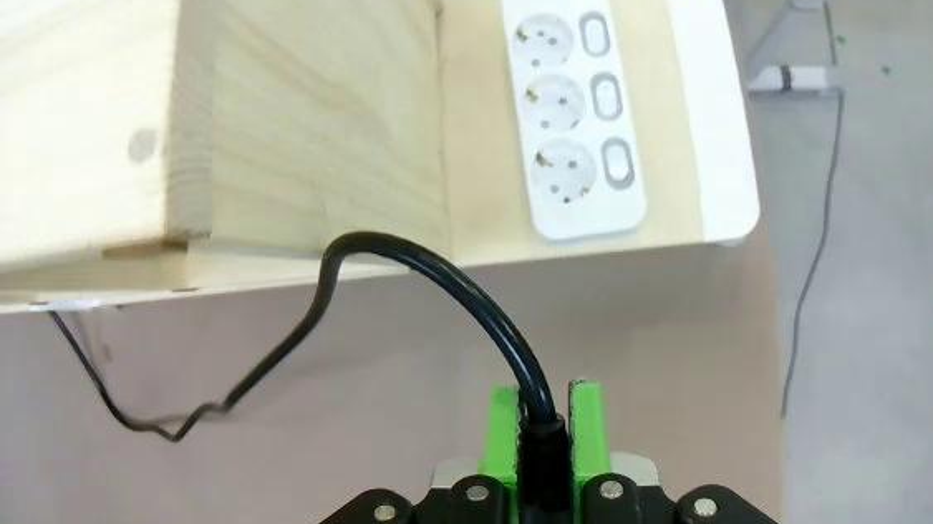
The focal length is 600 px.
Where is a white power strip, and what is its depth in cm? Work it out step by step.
Position in the image: (569, 82)
Opposite edges: (518, 111), (627, 93)
Size in pixels = sqrt((627 - 518)^2 + (111 - 93)^2) = 110 px
Real size: about 6.8 cm
Depth = focal length * real size / size in pixels = 600 * 6.8 / 110 = 37.1 cm
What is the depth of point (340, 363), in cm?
44.9
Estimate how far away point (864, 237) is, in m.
1.310
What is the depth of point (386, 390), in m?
0.446
